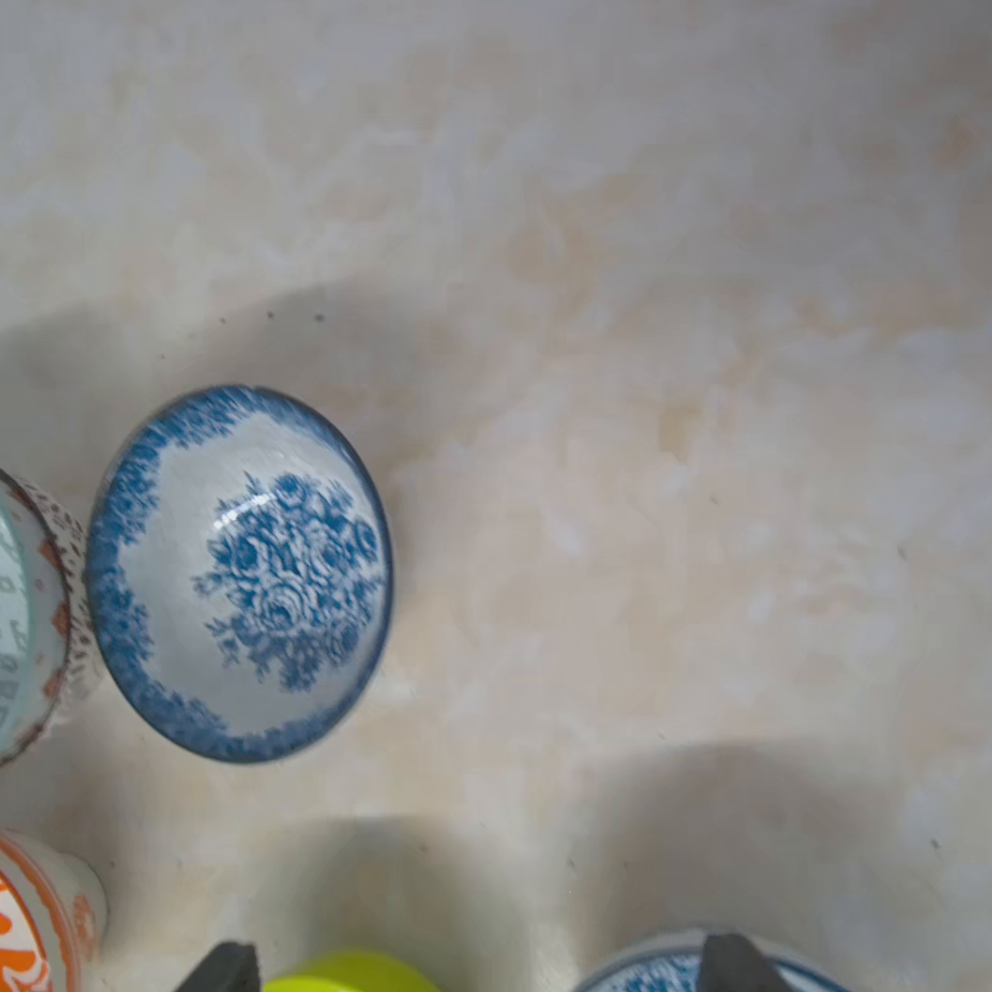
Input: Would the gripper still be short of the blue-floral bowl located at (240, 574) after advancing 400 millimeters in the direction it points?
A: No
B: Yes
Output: A: No
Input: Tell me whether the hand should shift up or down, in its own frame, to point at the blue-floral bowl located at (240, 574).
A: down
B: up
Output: A: down
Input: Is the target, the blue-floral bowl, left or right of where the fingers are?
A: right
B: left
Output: B: left
